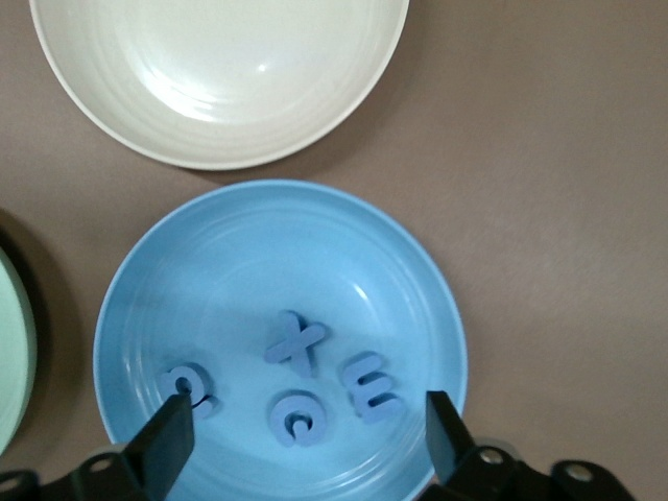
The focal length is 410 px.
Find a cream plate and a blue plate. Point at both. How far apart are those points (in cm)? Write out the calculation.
Cream plate: pixel (203, 84), depth ~ 22.4 cm
Blue plate: pixel (203, 292), depth ~ 22.6 cm
Gap in the image plane ~ 11.7 cm
Depth gap = 22.6 - 22.4 = 0.2 cm
Distance = sqrt(gap in the image plane**2 + depth gap**2) = sqrt(11.7**2 + 0.2**2) = 11.7 cm
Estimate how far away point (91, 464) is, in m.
0.102
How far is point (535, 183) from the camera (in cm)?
22.3
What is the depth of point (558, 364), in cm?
22.7
